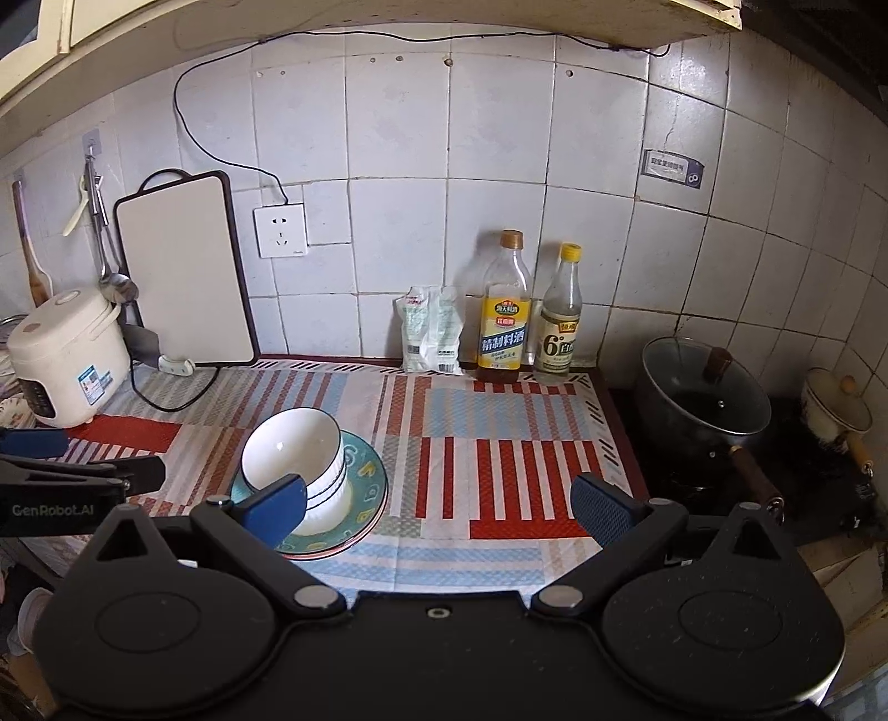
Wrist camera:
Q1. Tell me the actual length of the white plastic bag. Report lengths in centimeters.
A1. The longest visible dimension of the white plastic bag is 14.3 cm.

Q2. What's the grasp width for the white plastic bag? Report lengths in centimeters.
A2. The span of the white plastic bag from edge to edge is 10.1 cm.

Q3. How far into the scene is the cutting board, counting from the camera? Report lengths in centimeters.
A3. Along the camera's viewing axis, the cutting board is 58.9 cm out.

